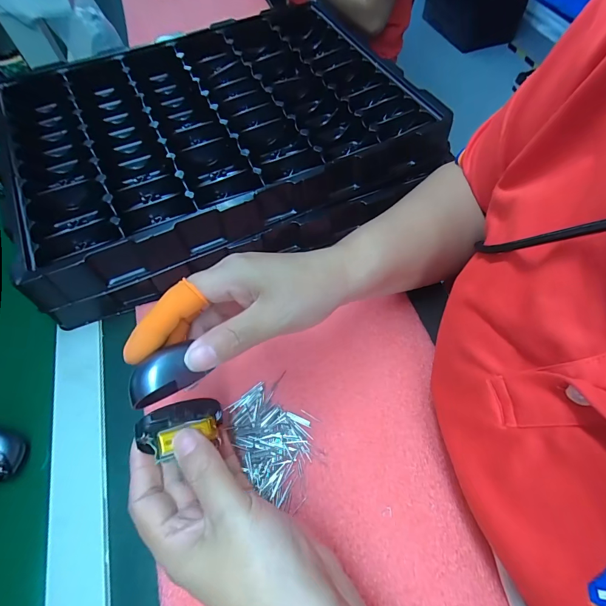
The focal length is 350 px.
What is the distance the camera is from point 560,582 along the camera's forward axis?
6.46 inches

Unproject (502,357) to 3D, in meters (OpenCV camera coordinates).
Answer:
(0.119, 0.032, 0.207)

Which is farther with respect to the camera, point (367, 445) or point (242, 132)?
point (242, 132)

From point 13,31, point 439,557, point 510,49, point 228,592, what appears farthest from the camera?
point 510,49

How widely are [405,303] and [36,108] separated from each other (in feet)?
1.67

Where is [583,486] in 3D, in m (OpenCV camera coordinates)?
(0.133, 0.086, 0.164)

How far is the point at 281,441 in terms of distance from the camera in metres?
0.29

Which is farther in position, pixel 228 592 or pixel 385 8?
pixel 385 8

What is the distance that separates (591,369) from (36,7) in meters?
0.64

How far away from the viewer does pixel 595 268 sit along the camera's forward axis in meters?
0.16

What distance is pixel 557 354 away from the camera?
181mm

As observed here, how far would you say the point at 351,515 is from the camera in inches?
10.49

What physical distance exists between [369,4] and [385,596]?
0.96 metres

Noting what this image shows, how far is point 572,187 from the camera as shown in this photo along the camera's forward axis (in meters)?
0.18

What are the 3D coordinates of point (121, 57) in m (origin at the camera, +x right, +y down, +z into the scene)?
(-0.238, -0.323, 0.465)

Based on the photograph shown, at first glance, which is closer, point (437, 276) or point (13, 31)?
point (437, 276)

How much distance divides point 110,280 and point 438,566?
348mm

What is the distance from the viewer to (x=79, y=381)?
1.096 ft

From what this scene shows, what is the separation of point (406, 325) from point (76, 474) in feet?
1.02

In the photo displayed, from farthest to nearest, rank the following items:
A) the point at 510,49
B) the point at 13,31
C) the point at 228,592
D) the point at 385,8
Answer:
the point at 510,49, the point at 385,8, the point at 13,31, the point at 228,592

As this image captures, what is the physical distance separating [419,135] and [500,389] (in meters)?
0.29

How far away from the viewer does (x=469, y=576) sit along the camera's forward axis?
0.805ft

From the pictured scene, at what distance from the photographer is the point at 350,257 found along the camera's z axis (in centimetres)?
24.4
